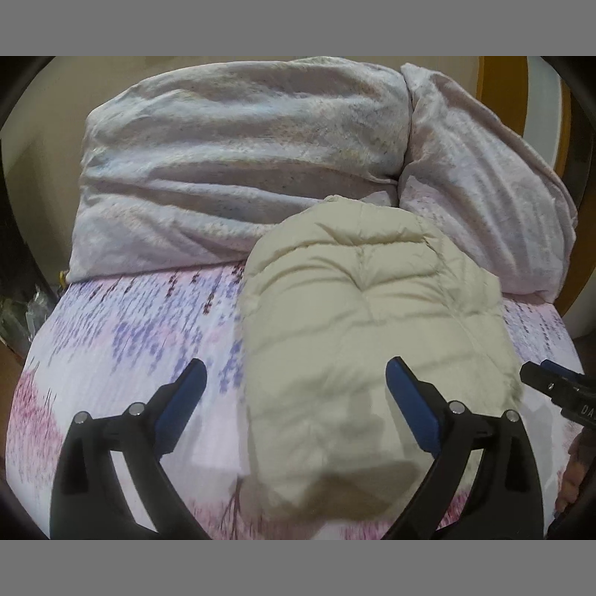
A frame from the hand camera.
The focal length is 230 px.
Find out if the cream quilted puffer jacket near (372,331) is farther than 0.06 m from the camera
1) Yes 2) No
1
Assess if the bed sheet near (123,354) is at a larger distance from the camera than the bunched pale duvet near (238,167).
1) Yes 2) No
2
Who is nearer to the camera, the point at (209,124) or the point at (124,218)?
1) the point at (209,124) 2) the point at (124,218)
1
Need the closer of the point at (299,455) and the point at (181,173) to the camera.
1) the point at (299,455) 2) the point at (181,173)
1
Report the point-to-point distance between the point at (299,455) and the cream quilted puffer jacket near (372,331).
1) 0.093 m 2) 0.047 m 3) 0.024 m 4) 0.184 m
1
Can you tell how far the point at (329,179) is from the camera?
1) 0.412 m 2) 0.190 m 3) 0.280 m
3
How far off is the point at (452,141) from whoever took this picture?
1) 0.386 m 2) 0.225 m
2
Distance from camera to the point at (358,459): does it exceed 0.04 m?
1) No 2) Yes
2
